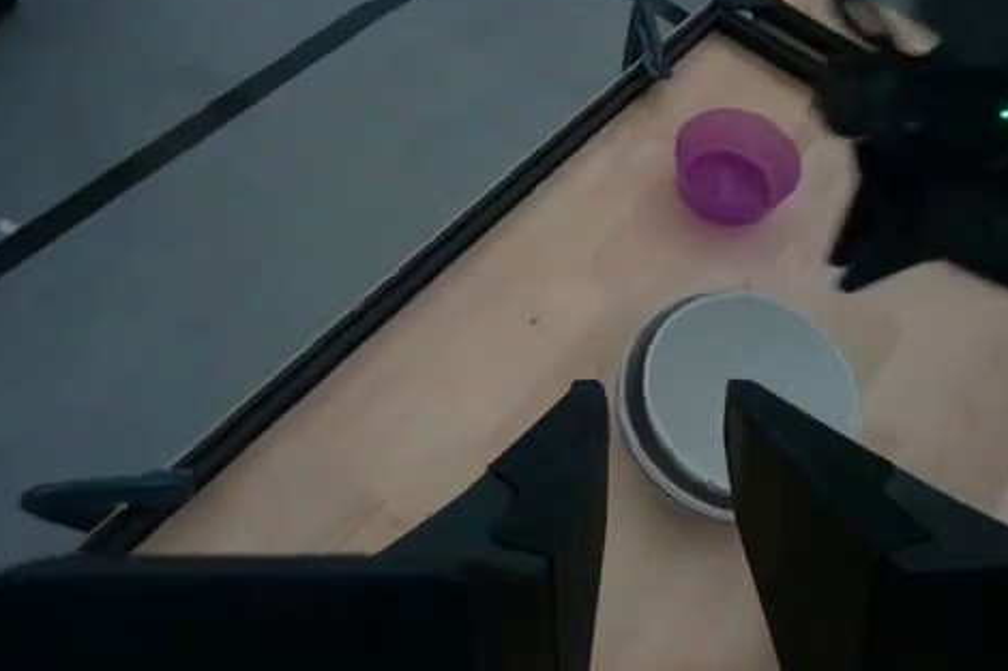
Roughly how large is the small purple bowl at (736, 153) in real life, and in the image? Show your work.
Actual size ≈ 12.2 cm
Opposite edges: (676, 167), (801, 167)
Size in pixels = 801 - 676 = 125 px
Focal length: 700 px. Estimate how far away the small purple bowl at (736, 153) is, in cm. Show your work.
Depth = focal length · actual size / size in pixels = 700 · 12.2 / 125 = 68.3 cm
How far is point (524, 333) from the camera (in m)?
0.577
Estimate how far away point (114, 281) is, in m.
1.361
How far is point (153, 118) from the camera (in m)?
1.568
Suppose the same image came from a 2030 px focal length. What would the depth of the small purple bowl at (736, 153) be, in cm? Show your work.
Depth = focal length · actual size / size in pixels = 2030 · 12.2 / 125 = 198.1 cm
